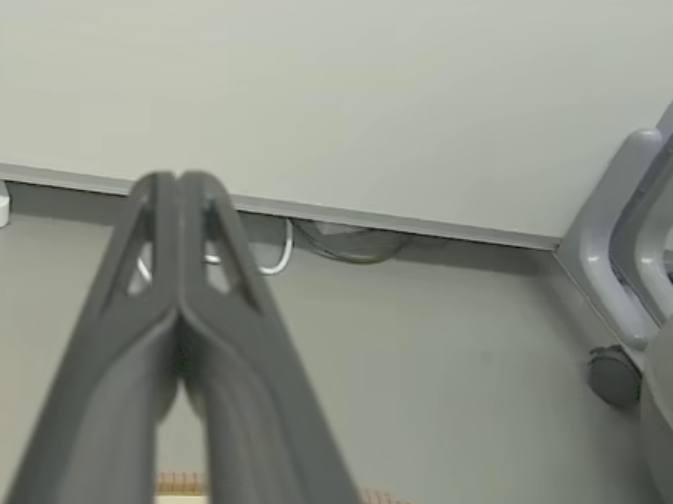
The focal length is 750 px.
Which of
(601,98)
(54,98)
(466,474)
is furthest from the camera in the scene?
(601,98)

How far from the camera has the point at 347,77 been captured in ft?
2.426

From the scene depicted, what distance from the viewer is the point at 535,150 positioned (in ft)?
2.808

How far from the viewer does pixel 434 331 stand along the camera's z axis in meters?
0.884

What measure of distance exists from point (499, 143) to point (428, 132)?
8.2cm

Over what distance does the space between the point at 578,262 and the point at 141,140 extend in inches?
20.84

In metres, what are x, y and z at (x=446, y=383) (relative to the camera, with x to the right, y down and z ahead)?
(0.107, 0.131, 0.826)

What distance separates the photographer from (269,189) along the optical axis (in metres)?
0.814

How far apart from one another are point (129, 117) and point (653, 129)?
56.4 centimetres

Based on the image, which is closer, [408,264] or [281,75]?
[281,75]

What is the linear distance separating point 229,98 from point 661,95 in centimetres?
45.6

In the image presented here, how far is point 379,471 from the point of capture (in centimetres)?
71.4

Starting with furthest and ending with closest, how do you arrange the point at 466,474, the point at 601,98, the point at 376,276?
the point at 376,276
the point at 601,98
the point at 466,474

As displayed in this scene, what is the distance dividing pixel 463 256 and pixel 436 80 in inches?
12.08

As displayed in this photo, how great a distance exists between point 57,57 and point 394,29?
32.1 cm

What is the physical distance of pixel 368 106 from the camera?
77.1 centimetres

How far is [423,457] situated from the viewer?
745 millimetres

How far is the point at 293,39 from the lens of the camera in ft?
2.289

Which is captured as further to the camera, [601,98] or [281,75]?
[601,98]

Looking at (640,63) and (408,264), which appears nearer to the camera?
(640,63)

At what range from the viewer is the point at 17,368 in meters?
0.649

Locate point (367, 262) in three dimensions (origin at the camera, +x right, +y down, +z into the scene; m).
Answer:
(0.033, 0.011, 0.937)

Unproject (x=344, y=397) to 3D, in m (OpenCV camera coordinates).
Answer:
(0.004, 0.138, 0.762)
